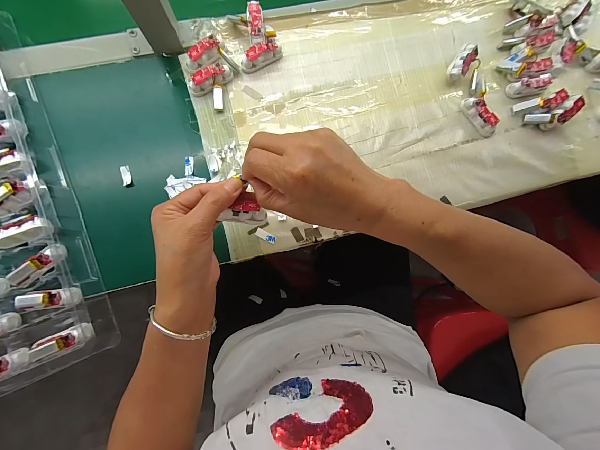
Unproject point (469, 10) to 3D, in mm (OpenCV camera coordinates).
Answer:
(257, -324, 401)

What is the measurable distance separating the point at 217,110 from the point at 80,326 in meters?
0.308

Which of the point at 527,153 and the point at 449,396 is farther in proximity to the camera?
the point at 527,153

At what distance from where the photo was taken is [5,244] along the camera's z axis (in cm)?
30.9

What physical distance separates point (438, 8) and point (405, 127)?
0.199m

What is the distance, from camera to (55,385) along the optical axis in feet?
3.317

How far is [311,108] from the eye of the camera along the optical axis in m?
0.371

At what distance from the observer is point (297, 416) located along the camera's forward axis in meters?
0.247

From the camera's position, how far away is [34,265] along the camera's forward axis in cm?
29.9

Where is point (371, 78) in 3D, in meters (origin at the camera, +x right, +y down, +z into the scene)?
(0.103, -0.211, 0.380)

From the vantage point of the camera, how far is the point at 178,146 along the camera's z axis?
353mm

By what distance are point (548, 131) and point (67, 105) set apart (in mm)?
675

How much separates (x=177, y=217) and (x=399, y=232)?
0.197 metres

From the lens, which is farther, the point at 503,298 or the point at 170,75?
the point at 170,75

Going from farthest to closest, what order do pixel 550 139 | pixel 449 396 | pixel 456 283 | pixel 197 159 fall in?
1. pixel 550 139
2. pixel 197 159
3. pixel 456 283
4. pixel 449 396

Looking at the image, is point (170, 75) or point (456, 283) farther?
point (170, 75)

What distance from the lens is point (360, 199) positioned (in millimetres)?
213

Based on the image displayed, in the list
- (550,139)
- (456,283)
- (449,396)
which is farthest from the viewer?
(550,139)

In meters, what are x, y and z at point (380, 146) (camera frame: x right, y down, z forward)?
(0.112, -0.110, 0.370)

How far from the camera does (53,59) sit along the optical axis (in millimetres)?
348

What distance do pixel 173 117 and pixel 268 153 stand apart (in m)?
0.229

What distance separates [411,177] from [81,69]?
0.474 m

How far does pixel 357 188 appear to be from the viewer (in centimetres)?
21.0
